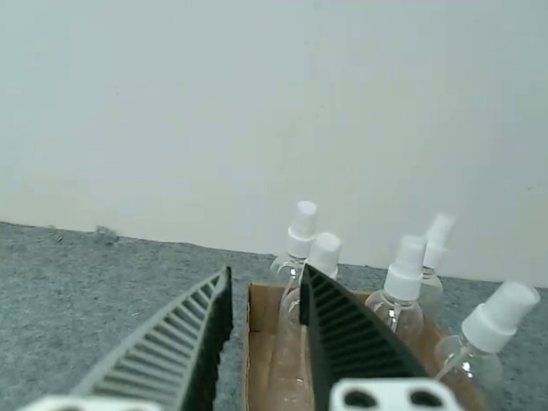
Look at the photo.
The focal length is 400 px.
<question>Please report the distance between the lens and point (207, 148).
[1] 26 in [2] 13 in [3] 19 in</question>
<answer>3</answer>
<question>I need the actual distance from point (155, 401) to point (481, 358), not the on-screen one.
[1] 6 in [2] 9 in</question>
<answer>2</answer>
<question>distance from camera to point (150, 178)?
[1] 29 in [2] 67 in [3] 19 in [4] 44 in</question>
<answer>3</answer>
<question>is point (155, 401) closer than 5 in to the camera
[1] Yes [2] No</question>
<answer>1</answer>
